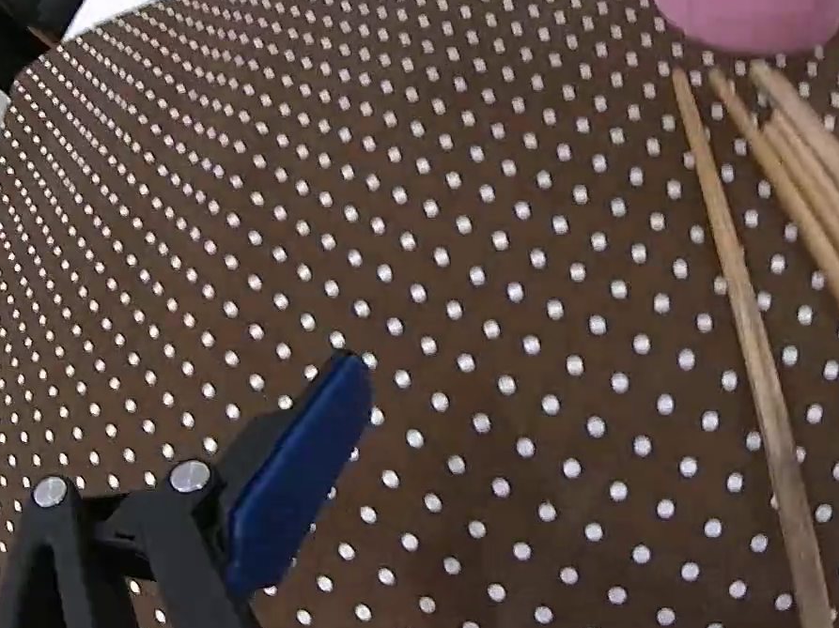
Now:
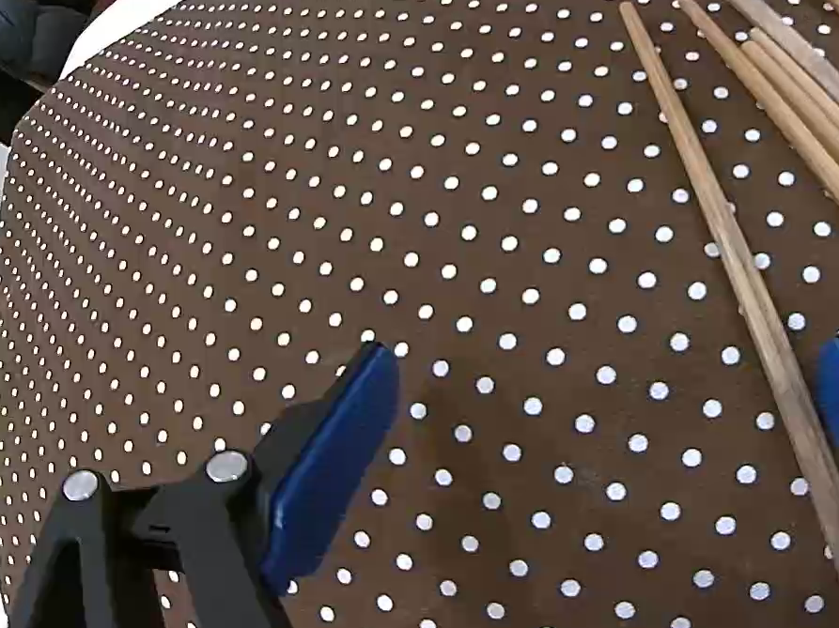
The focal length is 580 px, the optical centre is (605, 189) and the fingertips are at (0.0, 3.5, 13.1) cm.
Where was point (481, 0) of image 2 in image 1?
[505, 43]
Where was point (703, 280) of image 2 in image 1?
[694, 351]
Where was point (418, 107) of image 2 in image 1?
[435, 142]
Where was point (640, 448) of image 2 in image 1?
[620, 495]
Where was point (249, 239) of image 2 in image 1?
[253, 245]
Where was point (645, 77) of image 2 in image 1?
[658, 147]
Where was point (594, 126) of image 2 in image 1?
[603, 186]
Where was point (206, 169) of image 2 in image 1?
[214, 165]
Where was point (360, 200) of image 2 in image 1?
[370, 224]
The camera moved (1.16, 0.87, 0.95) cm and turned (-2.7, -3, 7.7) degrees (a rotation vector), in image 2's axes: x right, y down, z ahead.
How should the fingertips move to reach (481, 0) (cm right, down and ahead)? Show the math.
Match in image 1: (505, 43)
Lens distortion: too large to triangulate
Depth ≈ 19.9 cm
Right of the camera ≈ -4.5 cm
Down from the camera ≈ -6.9 cm
Offset = (right, down, depth) − fingertips = (-4.5, -6.9, 19.9) − (0.0, 3.5, 13.1) = (-4.5, -10.4, 6.8) cm
Between the fingers? no
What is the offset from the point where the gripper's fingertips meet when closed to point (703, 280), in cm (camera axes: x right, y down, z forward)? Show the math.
Match in image 1: (694, 351)
Lens distortion: too large to triangulate
Depth ≈ 13.2 cm
Right of the camera = (x − centre x) × depth ÷ focal length = (703 − 605) × 13.2 ÷ 580 = 2.2 cm
Down from the camera = (y − centre y) × depth ÷ focal length = (280 − 189) × 13.2 ÷ 580 = 2.1 cm
Offset = (right, down, depth) − fingertips = (2.2, 2.1, 13.2) − (0.0, 3.5, 13.1) = (2.2, -1.4, 0.1) cm
Between the fingers? maybe
